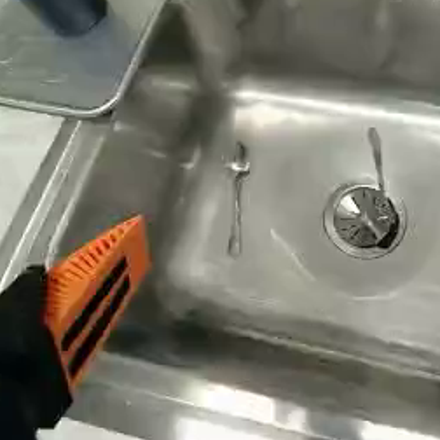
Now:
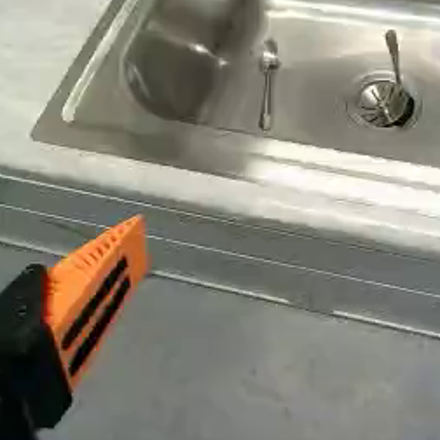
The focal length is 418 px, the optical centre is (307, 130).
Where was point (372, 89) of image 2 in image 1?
[353, 198]
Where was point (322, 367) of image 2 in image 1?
hidden
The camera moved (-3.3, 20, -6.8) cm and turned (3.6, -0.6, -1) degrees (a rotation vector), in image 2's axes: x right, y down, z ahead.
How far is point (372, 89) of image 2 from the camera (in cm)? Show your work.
Match in image 1: (353, 198)
Lens distortion: small
Without the rotation = (353, 198) rotated by (-3.6, 0.6, 1) degrees = (357, 226)
Parallax in y = 226 - 89 = 137 px
Pixels from centre = 226 - 130 = 96 px
Depth = (focal length × move down - pixels from centre × move ahead) / parallax = (418 × 20 - 96 × (-6.8)) / 137 = (8360 - (-652.8)) / 137 = 9012.8 / 137 = 65.8 cm
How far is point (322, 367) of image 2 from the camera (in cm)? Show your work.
Match in image 1: hidden, so can't triangulate
Estimated depth ≈ 102.3 cm
